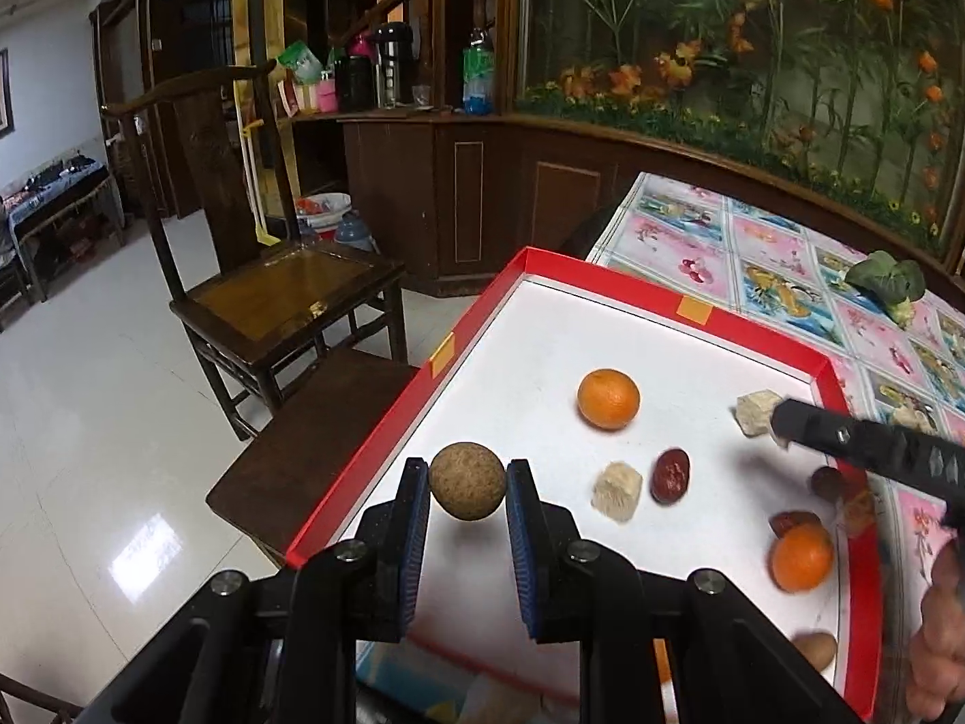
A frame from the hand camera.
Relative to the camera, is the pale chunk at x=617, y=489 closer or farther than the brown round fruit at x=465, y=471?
farther
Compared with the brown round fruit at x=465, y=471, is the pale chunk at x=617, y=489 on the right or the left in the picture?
right
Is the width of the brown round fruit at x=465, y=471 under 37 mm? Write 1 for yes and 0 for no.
1
